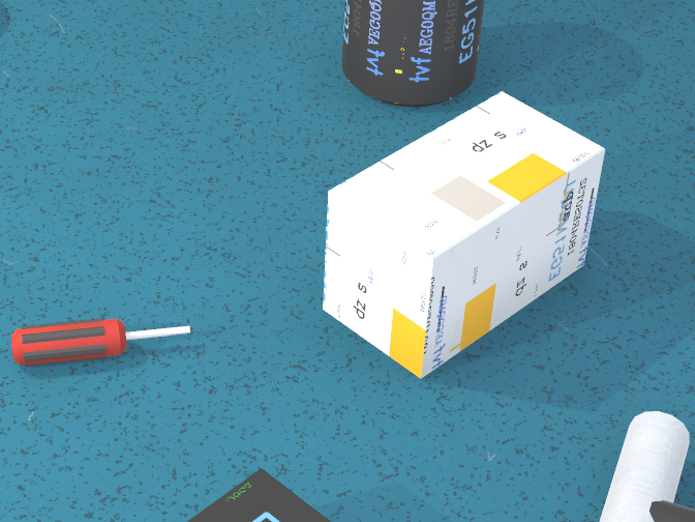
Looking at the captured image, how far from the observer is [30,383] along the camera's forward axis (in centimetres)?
72.4

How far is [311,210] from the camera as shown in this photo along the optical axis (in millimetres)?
832

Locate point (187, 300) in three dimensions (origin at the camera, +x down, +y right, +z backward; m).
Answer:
(0.020, -0.079, -0.773)

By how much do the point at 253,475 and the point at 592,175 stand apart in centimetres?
23.8

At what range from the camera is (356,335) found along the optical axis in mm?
760

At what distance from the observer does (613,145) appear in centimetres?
89.0

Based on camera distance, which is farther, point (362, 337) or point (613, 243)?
point (613, 243)

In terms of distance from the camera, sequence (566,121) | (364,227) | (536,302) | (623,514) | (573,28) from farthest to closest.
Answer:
(573,28) → (566,121) → (536,302) → (364,227) → (623,514)

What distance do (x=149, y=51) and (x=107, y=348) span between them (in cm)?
27.1

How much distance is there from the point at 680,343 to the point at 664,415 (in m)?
0.084

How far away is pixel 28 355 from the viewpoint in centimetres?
72.2

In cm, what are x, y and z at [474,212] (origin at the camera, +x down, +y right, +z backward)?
(-2.2, 5.8, -71.6)

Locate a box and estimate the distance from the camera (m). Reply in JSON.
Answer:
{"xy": [459, 231], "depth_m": 0.705}

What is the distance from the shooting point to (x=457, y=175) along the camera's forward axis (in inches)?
29.00

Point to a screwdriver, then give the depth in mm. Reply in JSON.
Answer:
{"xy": [77, 341], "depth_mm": 726}

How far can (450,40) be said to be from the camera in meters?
0.880

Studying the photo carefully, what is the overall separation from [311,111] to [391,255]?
8.36 inches

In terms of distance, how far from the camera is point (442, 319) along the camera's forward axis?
2.375 feet

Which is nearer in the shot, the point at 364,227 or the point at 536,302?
the point at 364,227
